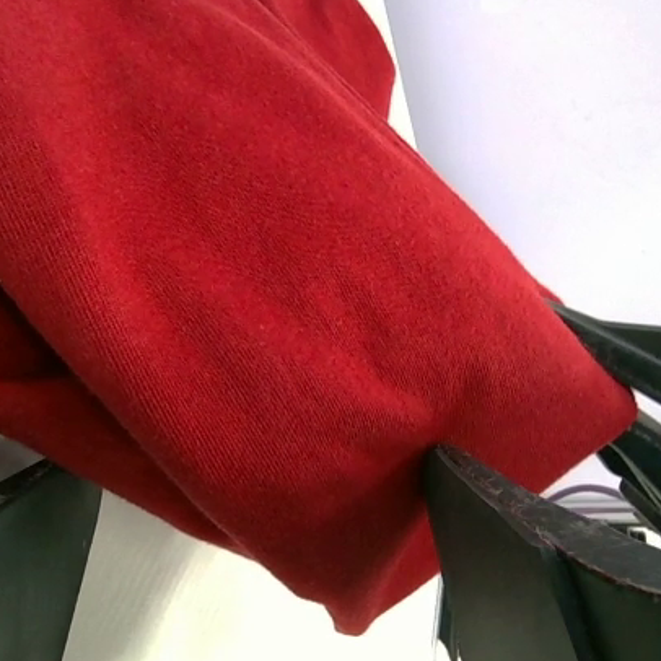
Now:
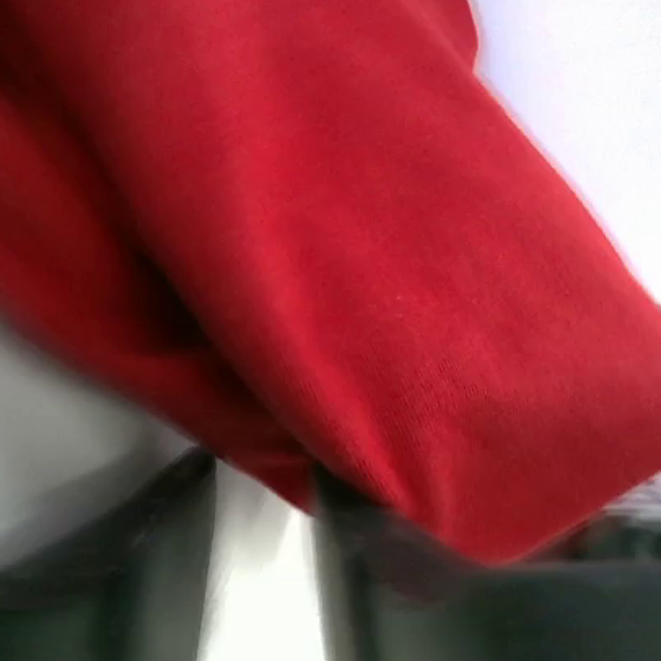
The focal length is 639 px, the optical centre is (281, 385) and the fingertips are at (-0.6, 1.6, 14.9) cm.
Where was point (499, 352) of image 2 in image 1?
[361, 368]
